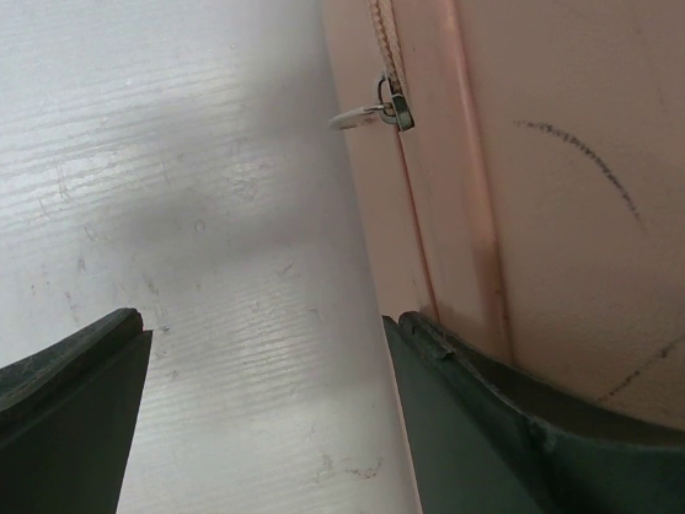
dist pixel (261, 277) to pixel (338, 306)?
A. 2 cm
B. 8 cm
C. 1 cm
D. 4 cm
Answer: D
Which is at less depth: pixel (565, 316) or pixel (199, 423)?
A. pixel (199, 423)
B. pixel (565, 316)
Answer: B
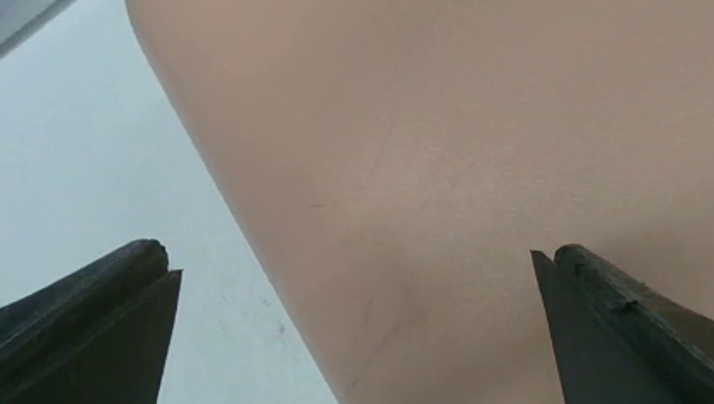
dist pixel (183, 200) to pixel (97, 220)?
A. 3 cm
B. 7 cm
Answer: B
Which is at less depth: pixel (655, 9) or pixel (97, 220)?
A. pixel (97, 220)
B. pixel (655, 9)
Answer: B
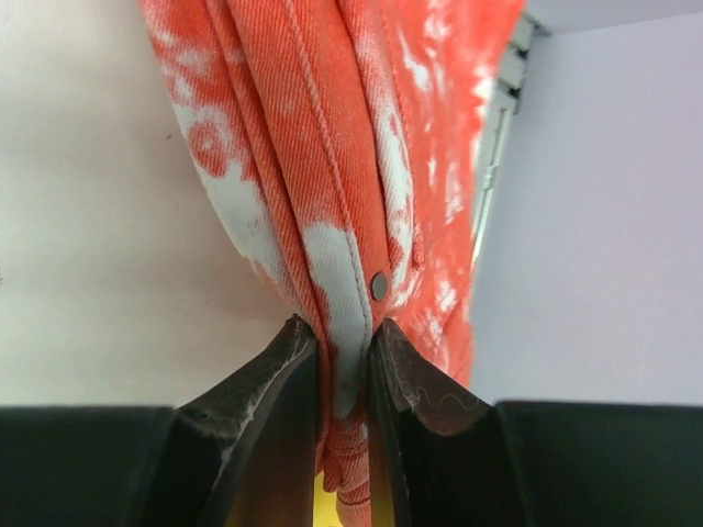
dist pixel (377, 47) to pixel (110, 146)?
A. 52 cm
B. 25 cm
C. 12 cm
Answer: C
Which is at less depth: pixel (487, 202) or pixel (110, 146)?
A. pixel (110, 146)
B. pixel (487, 202)
Answer: A
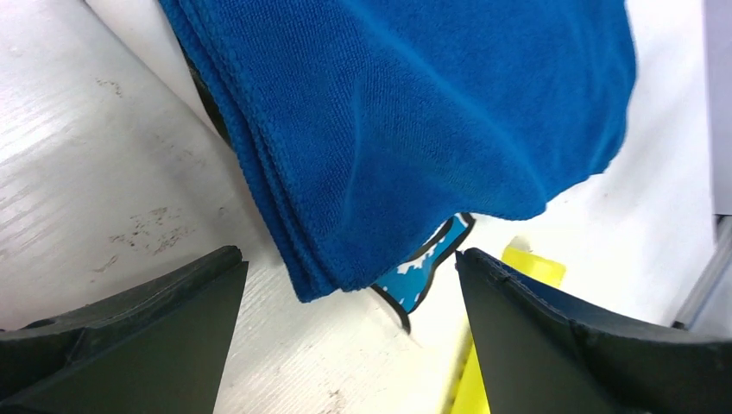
dist pixel (192, 352) to pixel (570, 163)?
A. 11 cm
B. 24 cm
Answer: B
Which is at less depth: pixel (144, 353) or pixel (590, 256)?
A. pixel (144, 353)
B. pixel (590, 256)
Answer: A
